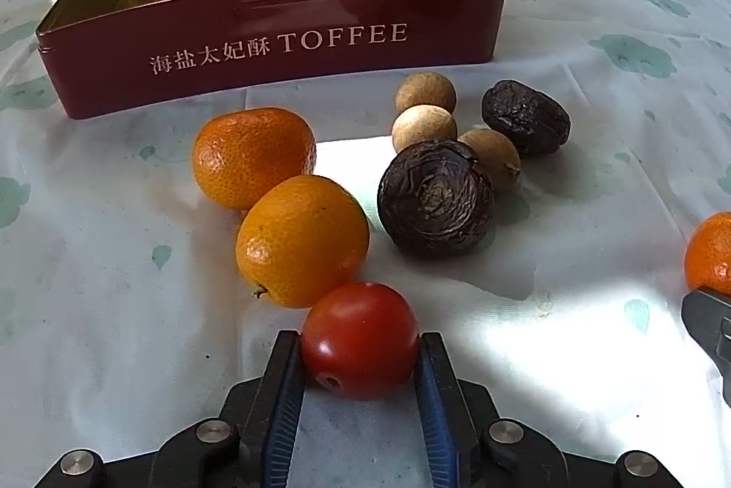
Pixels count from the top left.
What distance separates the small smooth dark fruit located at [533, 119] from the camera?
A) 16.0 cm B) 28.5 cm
A
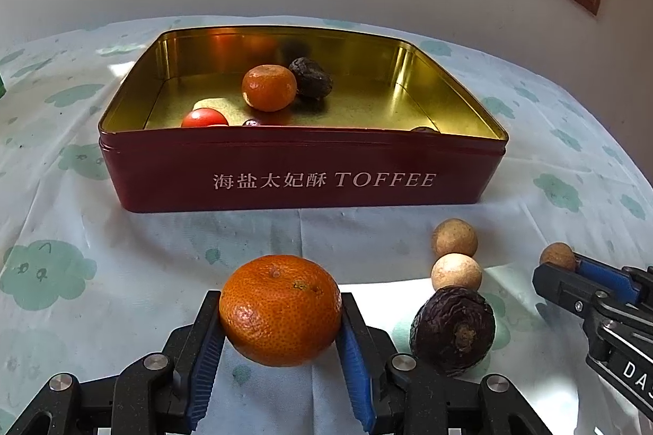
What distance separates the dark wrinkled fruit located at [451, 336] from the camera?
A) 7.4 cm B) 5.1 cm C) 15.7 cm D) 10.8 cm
D
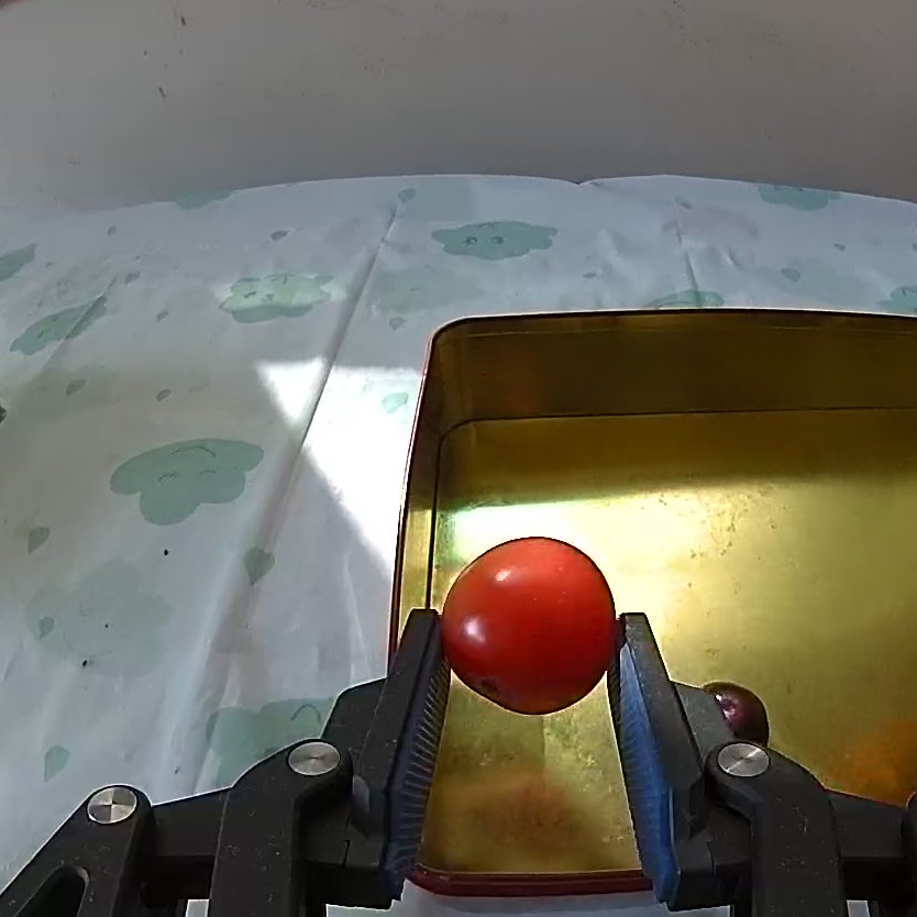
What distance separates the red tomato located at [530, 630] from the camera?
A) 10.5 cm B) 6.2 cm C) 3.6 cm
A
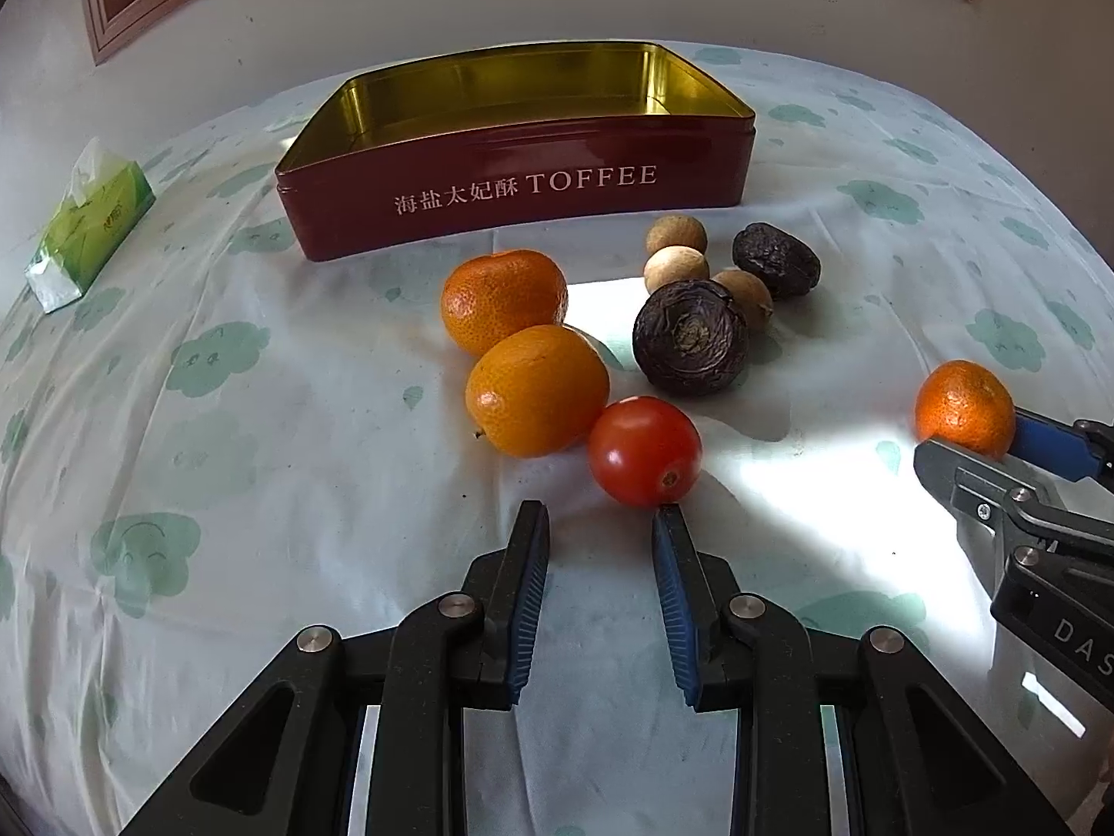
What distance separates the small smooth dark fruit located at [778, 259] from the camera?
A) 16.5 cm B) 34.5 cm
A
